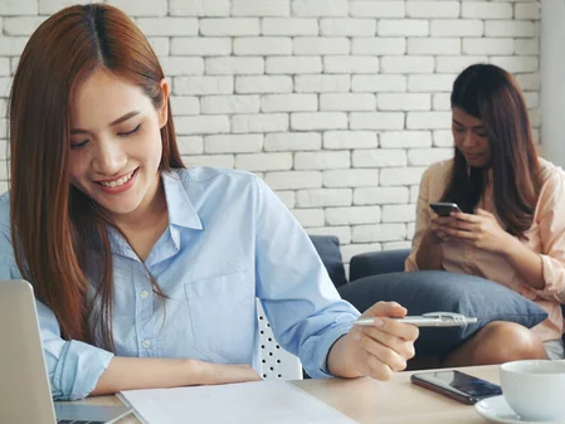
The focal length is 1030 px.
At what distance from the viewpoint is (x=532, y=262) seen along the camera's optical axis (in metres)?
3.13

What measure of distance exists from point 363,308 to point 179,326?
4.92ft

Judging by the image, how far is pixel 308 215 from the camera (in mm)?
3975

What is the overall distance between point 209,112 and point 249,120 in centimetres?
16

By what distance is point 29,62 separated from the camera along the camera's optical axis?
5.52ft

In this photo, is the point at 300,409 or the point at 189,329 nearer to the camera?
the point at 300,409

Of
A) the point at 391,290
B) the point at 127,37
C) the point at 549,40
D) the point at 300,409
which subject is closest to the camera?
the point at 300,409

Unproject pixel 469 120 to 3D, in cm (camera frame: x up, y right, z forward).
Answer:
(30, 61, 335)

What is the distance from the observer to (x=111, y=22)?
175cm

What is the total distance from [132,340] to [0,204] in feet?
1.15

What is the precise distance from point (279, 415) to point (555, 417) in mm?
368

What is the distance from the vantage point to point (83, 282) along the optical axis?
1.78m

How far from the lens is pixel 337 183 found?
4.00 meters

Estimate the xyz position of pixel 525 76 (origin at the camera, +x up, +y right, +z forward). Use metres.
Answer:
(0.55, 0.99, 4.22)

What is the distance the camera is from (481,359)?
2.96m

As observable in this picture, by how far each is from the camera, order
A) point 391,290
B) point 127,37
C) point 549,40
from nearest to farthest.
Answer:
point 127,37, point 391,290, point 549,40

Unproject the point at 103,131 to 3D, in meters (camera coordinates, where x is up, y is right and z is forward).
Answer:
(0.13, -0.30, 1.70)

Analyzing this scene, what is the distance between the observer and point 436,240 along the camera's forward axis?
3381mm

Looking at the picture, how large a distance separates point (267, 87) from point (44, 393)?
9.19 ft

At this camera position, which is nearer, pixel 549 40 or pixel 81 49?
pixel 81 49

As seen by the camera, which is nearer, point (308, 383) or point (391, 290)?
point (308, 383)

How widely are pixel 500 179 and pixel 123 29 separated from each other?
1816 millimetres

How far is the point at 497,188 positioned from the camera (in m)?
3.30
